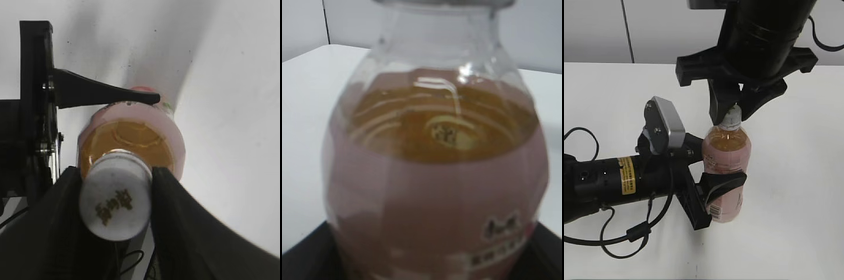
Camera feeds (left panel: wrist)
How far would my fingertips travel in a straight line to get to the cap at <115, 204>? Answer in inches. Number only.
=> 0.5
